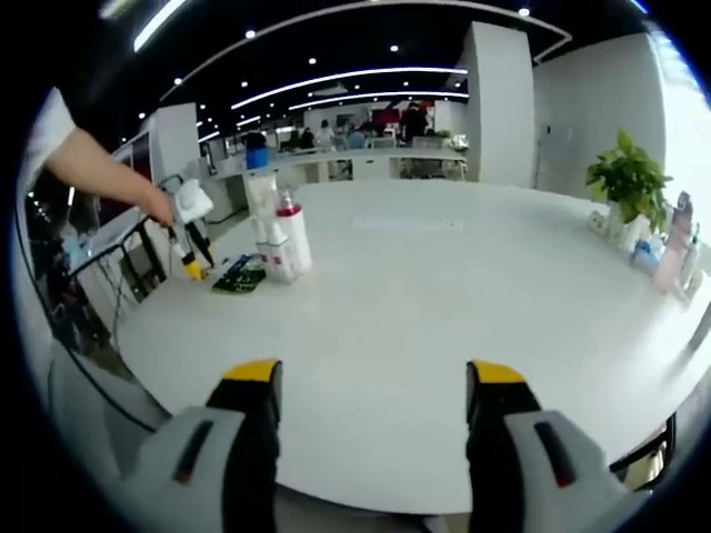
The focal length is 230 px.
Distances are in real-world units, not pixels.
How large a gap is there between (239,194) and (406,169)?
2753mm

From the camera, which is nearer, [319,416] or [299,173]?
[319,416]

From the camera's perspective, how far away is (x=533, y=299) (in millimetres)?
310

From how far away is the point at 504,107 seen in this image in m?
1.860

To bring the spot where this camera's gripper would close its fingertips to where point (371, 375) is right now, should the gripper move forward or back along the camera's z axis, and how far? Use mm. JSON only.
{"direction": "forward", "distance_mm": 107}

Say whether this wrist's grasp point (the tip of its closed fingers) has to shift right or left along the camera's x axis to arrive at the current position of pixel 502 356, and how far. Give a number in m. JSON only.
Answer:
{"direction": "right", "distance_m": 0.150}

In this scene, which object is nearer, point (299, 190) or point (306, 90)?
point (299, 190)

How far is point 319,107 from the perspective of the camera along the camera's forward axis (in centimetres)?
449.0

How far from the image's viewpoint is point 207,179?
9.318 ft

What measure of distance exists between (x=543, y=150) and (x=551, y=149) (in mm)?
201

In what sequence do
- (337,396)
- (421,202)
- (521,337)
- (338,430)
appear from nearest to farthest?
(338,430) < (337,396) < (521,337) < (421,202)

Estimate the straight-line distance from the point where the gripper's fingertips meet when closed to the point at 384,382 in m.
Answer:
0.126

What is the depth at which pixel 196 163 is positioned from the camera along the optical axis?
2.763 m

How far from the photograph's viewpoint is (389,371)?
23.9cm

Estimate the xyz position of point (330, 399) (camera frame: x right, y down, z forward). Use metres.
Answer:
(-0.043, 0.148, 0.210)

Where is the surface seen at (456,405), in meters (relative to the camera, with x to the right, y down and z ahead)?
(0.087, 0.149, 0.191)

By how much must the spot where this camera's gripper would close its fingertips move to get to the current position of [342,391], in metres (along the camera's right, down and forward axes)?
(-0.042, 0.086, 0.091)

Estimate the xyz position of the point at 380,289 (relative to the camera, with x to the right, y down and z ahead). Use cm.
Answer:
(1.5, 4.7, 37.0)

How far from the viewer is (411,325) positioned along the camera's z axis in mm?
298

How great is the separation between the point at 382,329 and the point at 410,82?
19.638 feet

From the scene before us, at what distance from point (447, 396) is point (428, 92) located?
20.120ft

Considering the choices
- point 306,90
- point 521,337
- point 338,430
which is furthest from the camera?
point 306,90

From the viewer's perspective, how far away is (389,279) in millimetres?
394

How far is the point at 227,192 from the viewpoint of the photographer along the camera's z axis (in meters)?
3.159

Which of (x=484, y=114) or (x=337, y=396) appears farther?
(x=484, y=114)

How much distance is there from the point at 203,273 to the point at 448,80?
609.0cm

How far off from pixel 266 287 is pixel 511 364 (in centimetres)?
40.8
